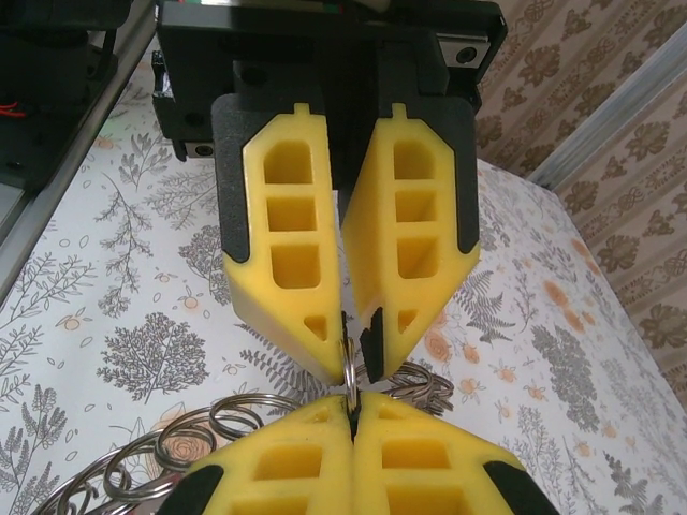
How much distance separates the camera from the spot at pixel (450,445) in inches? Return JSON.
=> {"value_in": 2.7}
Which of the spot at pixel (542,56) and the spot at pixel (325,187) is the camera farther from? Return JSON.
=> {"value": "spot at pixel (542,56)"}
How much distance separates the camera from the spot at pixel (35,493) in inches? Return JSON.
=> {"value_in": 7.7}
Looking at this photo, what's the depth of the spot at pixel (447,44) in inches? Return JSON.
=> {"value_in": 4.7}
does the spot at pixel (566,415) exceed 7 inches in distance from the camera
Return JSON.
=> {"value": true}
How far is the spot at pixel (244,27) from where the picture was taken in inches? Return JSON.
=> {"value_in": 3.9}
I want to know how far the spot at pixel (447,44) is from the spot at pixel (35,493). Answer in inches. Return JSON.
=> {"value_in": 10.1}
